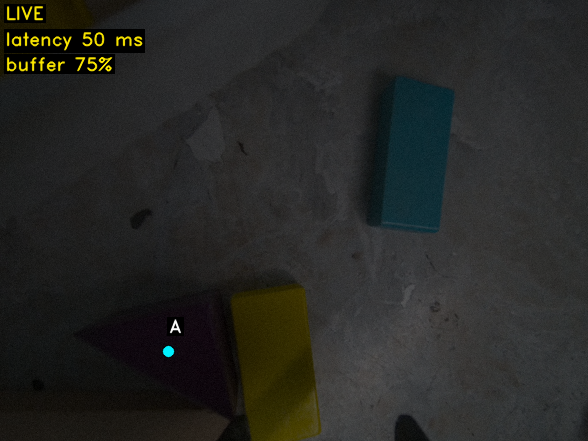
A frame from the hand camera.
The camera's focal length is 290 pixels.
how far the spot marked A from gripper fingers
5.5 centimeters
